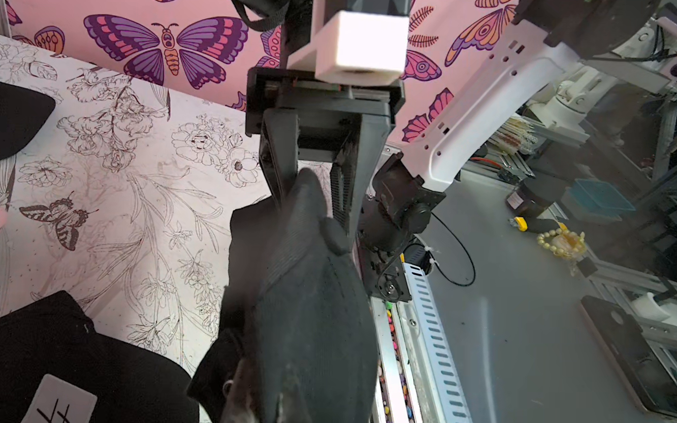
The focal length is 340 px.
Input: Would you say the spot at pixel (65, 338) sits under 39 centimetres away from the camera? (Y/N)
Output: Y
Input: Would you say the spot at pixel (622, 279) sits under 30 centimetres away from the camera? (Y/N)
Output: N
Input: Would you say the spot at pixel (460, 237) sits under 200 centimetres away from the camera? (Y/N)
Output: Y
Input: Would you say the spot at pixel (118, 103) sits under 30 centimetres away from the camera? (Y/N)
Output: N
